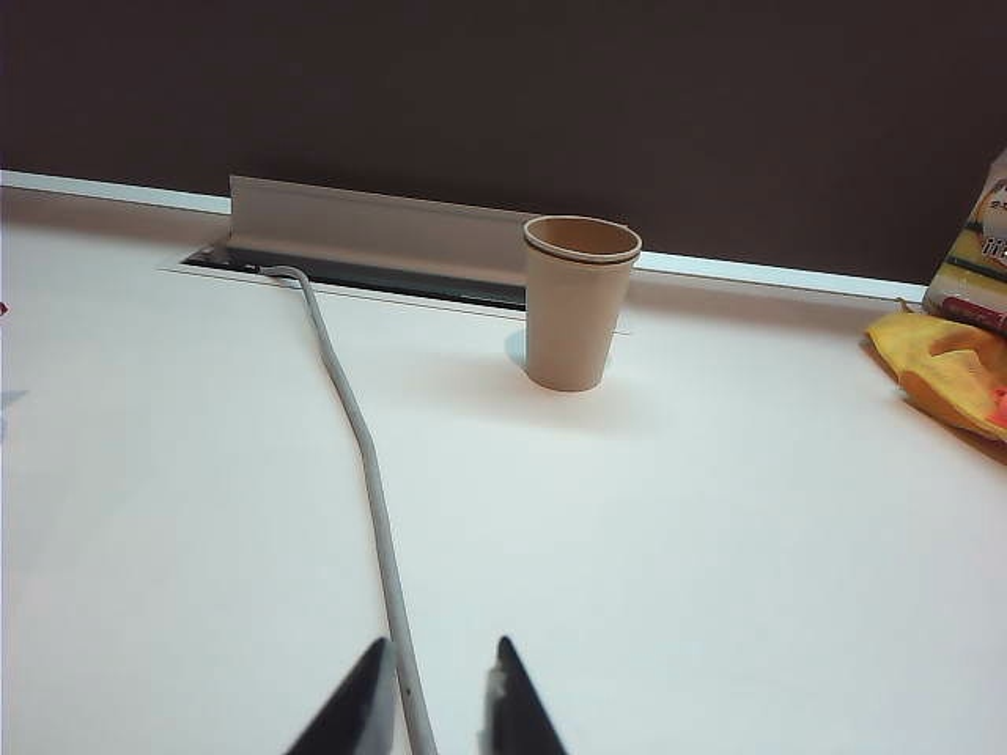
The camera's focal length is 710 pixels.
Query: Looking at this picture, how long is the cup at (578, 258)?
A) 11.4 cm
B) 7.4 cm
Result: A) 11.4 cm
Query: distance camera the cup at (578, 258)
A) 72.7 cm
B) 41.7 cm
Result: B) 41.7 cm
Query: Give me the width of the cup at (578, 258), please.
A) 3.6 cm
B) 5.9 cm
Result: B) 5.9 cm
